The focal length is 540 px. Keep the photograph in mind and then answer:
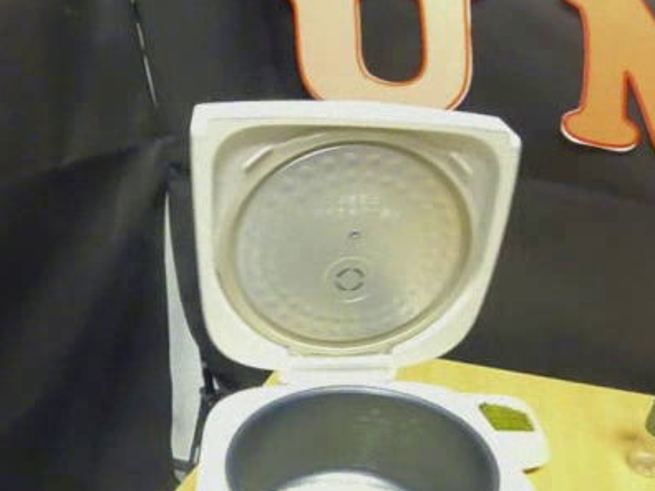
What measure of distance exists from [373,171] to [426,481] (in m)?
0.299

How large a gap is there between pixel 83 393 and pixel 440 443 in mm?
729

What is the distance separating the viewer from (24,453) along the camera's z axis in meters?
0.713

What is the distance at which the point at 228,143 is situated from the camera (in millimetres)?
357

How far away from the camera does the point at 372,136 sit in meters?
0.369

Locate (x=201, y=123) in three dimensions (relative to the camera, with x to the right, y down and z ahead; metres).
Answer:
(-0.082, -0.097, 0.351)

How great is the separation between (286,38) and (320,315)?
2.238 ft

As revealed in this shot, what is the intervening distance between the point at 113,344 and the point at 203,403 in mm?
375

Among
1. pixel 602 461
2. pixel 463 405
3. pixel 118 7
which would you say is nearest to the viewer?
pixel 463 405

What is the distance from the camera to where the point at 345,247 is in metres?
0.418

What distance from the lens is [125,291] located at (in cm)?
96.7

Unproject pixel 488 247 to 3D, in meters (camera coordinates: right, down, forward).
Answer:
(0.133, -0.002, 0.427)

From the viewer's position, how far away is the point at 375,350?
469mm

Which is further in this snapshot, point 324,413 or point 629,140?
point 629,140

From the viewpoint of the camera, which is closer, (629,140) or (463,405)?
(463,405)

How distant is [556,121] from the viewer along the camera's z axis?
73.8 centimetres

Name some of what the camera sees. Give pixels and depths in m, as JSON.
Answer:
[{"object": "dark inner pot", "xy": [363, 463], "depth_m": 0.449}]

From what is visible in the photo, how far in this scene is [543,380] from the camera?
78.0 cm
